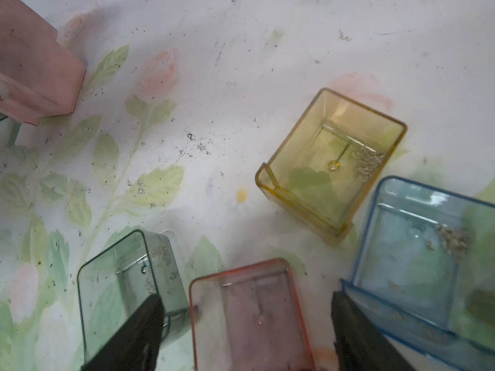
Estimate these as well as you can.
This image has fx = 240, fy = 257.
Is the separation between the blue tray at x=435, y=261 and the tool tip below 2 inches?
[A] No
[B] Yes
[A] No
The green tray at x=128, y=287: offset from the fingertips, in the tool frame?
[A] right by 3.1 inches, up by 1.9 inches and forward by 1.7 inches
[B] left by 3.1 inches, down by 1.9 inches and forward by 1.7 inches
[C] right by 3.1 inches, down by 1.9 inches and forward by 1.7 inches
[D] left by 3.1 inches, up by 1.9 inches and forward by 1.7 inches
[B] left by 3.1 inches, down by 1.9 inches and forward by 1.7 inches
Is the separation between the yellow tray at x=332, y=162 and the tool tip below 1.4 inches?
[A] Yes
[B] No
[B] No
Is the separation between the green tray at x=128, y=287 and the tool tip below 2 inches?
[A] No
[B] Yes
[A] No
